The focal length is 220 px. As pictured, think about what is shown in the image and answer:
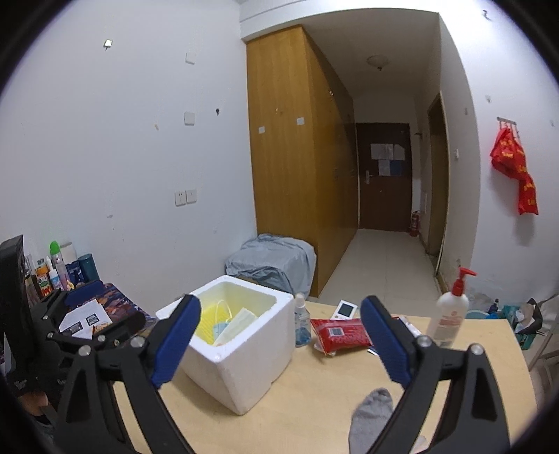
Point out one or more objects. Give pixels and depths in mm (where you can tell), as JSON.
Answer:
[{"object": "pump bottle", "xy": [448, 314], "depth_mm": 293}, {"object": "grey sock", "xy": [370, 415]}, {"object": "blue bottle", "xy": [302, 324], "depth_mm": 416}, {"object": "red packet", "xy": [344, 331], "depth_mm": 391}]

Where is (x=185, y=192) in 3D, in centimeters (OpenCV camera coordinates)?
(-59.6, -28.8, 124.1)

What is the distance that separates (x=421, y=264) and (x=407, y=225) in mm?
1499

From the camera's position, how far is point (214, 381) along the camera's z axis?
244 mm

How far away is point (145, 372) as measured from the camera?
5.9 centimetres

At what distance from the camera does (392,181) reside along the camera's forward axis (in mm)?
3434

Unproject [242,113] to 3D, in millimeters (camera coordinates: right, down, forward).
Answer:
(-323, -1074, 1612)

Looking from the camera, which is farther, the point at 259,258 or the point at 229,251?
the point at 229,251

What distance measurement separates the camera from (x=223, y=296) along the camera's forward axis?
416mm

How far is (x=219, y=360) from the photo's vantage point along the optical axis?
0.215 meters

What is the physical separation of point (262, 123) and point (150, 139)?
100.8cm

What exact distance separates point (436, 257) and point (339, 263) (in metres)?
1.423

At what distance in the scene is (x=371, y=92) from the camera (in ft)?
9.413

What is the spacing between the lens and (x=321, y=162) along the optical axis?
1.711 metres

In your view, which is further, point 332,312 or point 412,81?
point 412,81

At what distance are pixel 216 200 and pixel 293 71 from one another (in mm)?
1258

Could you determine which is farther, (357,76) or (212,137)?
(357,76)

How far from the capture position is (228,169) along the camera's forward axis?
1.568 m
